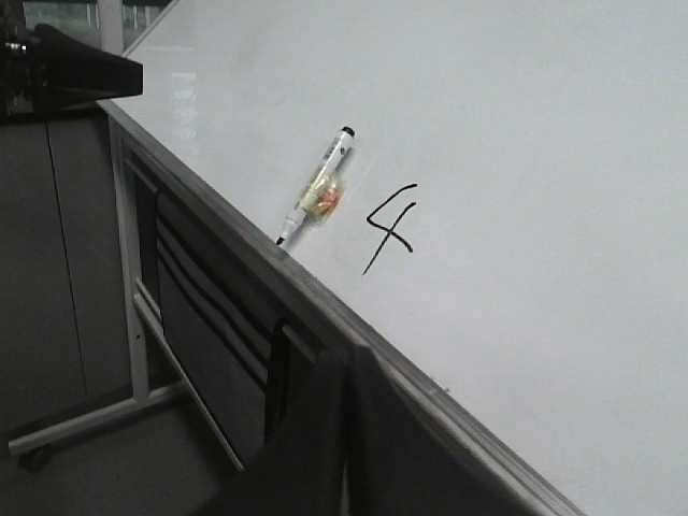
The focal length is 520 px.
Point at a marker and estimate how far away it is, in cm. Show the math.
Position in the image: (320, 194)
Edges: (308, 182), (338, 201)
Size in the image = √((338 - 308)² + (201 - 182)²) = 36 px
Physical size ≈ 3.3 cm
Distance from the camera = focal length × physical size / size in the image = 520 × 3.3 / 36 = 47.7 cm
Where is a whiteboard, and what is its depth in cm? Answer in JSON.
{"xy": [533, 117], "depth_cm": 42.4}
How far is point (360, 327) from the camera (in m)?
0.406
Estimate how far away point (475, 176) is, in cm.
42.6
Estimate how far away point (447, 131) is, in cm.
46.5
